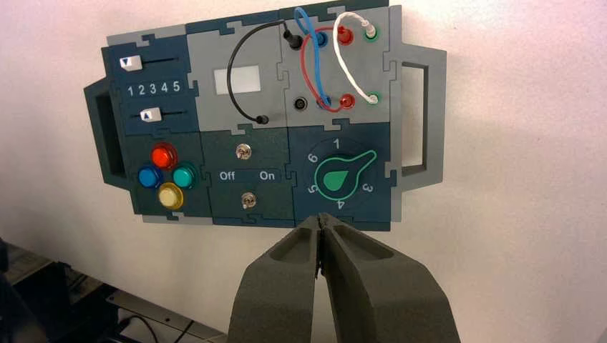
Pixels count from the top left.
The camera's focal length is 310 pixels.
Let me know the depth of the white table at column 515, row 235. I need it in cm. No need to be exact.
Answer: The white table at column 515, row 235 sits 36 cm from the camera.
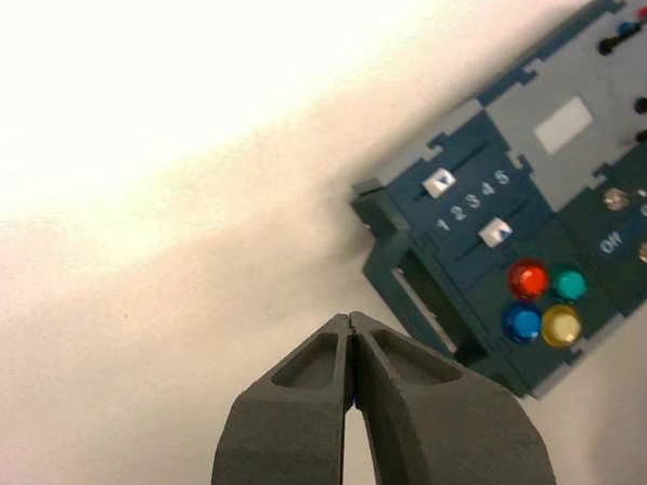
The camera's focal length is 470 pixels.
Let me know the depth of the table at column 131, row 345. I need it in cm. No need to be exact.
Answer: The table at column 131, row 345 sits 39 cm from the camera.
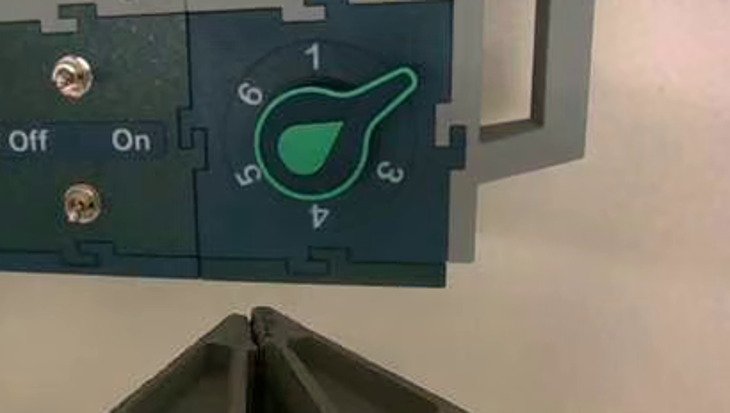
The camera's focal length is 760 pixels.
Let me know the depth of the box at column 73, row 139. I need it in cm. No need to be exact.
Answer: The box at column 73, row 139 sits 30 cm from the camera.
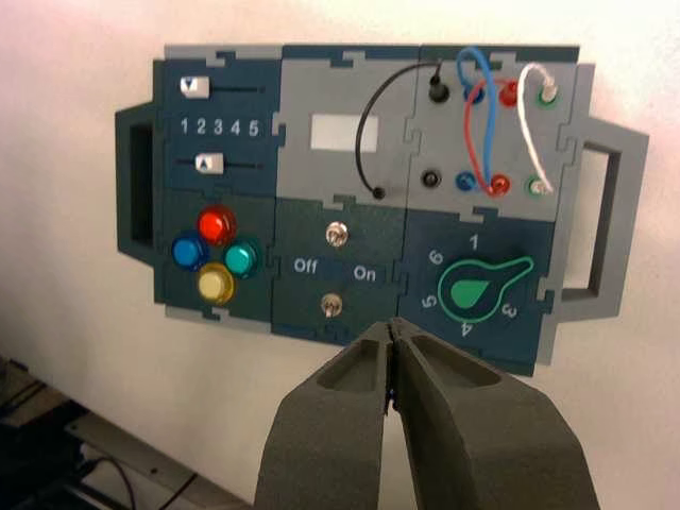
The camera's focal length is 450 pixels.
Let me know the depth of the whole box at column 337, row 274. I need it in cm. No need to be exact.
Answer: The whole box at column 337, row 274 sits 34 cm from the camera.
